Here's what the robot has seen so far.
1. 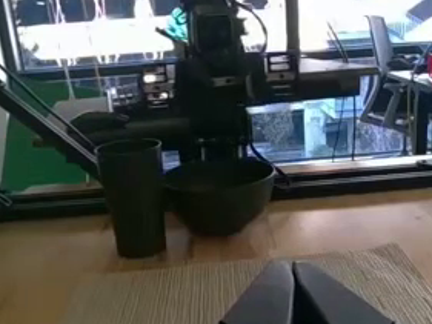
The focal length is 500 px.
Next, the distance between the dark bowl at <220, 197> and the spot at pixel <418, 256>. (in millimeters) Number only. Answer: 238
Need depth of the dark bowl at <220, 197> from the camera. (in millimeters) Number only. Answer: 607
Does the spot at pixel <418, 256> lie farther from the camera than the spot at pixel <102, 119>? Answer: no
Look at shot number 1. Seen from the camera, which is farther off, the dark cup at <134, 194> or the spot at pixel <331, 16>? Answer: spot at pixel <331, 16>
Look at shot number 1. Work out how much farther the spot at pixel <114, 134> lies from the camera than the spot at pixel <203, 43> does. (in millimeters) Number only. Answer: 455
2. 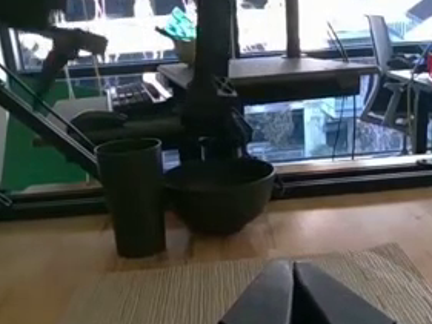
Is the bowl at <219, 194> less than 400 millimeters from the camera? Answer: no
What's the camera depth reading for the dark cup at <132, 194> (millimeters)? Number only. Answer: 582
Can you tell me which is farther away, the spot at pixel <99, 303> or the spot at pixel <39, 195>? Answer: spot at pixel <39, 195>
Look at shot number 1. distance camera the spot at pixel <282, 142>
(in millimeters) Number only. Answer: 3371
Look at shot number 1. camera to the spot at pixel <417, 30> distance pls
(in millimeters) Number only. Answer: 3416
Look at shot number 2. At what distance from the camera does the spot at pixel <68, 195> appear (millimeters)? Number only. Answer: 789
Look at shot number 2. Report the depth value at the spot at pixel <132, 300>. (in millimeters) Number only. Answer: 497
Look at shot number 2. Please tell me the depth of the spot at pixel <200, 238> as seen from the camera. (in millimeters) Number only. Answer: 629
